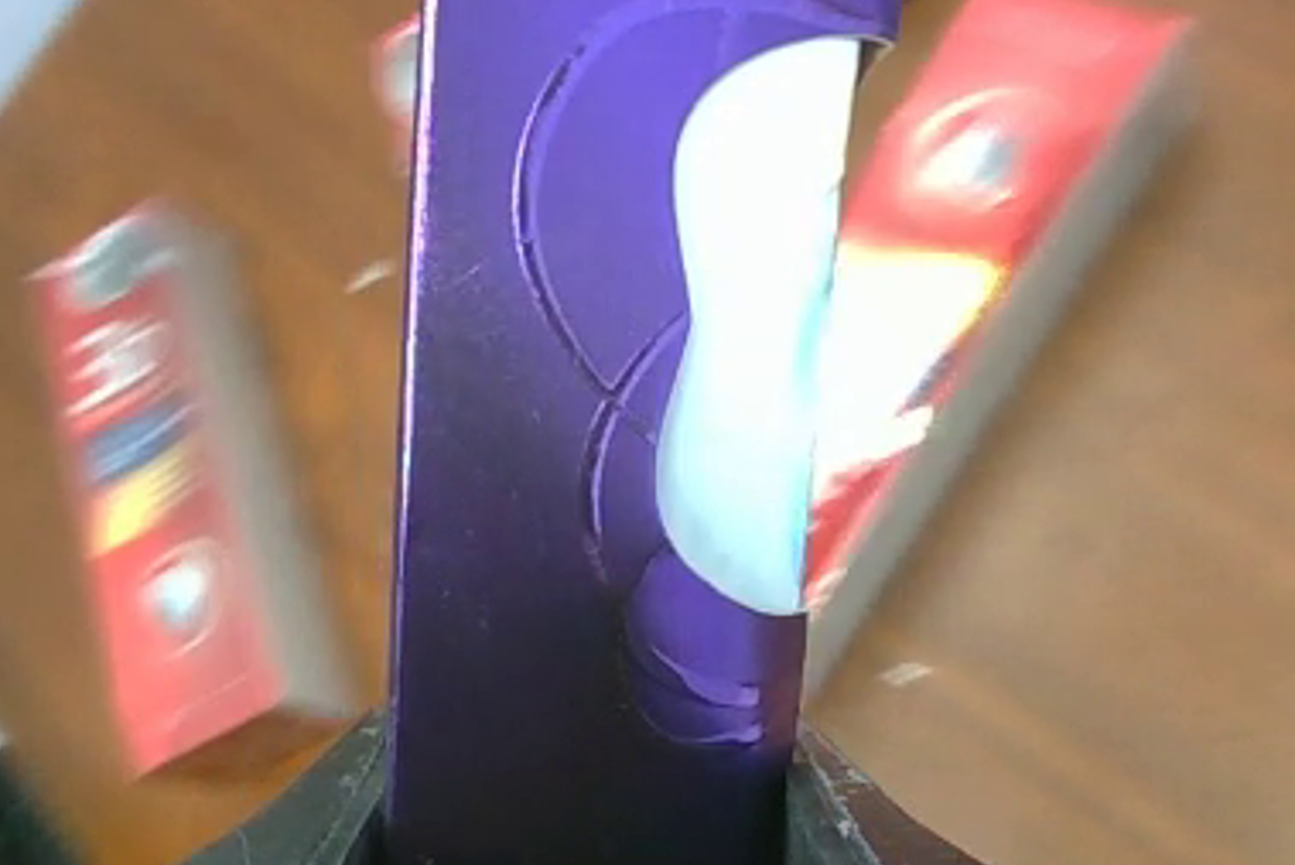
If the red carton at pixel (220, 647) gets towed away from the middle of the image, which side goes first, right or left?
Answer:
Left
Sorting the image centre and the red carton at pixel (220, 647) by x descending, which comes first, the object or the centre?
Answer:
The centre
